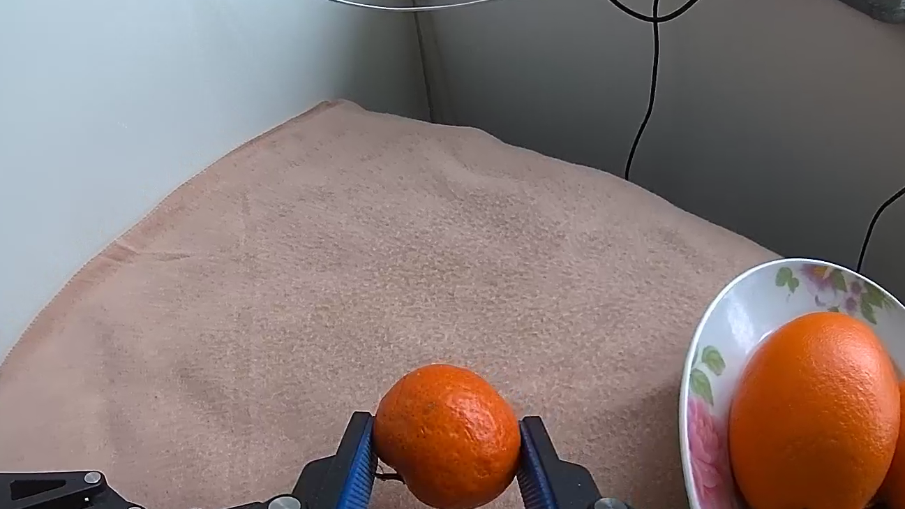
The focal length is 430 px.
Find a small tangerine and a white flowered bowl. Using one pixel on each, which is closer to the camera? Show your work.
Small tangerine: at (446, 446), depth ≈ 9.6 cm
White flowered bowl: at (719, 322), depth ≈ 13.6 cm
Depths: 9.6 < 13.6
Answer: small tangerine
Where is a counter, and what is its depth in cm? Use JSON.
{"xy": [439, 267], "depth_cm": 21.0}
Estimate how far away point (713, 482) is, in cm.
10.5
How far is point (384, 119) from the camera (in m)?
0.327
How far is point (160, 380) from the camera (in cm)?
18.5
